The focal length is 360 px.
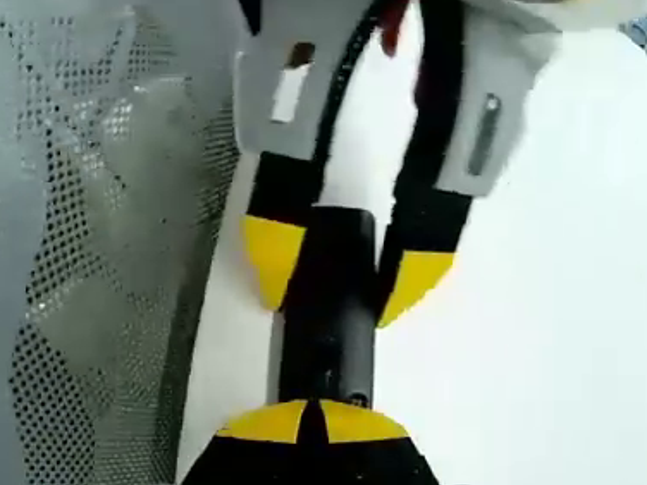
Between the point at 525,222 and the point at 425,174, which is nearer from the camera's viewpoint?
the point at 425,174

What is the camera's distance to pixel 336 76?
103 mm

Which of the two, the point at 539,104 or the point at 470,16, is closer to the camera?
the point at 470,16

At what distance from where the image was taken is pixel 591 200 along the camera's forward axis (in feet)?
0.75

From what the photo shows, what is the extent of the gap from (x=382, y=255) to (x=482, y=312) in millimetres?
67

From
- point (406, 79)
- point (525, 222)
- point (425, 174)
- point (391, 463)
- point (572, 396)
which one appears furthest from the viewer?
point (406, 79)

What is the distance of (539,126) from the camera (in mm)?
249

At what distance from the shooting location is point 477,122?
0.11 m

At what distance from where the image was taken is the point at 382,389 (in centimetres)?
15.4

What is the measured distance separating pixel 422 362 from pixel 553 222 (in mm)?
138

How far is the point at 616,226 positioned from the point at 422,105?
0.755 ft

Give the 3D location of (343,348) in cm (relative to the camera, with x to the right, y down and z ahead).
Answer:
(0.9, 4.5, 15.1)

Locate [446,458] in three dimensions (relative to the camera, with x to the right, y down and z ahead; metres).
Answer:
(0.059, 0.102, 0.144)

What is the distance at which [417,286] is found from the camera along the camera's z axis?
0.480 feet

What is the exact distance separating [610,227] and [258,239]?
0.874 feet

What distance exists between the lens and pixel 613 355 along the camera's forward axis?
17.9cm

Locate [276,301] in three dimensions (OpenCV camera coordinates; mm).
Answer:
(-20, 26, 155)

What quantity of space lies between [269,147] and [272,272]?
5.2 centimetres

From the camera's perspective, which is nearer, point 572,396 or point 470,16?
point 470,16

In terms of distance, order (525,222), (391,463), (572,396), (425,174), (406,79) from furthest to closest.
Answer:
(406,79) > (525,222) > (572,396) > (425,174) > (391,463)

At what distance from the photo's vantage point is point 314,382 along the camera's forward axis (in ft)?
0.47

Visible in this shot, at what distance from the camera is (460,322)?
17.3cm

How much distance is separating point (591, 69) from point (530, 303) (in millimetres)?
370
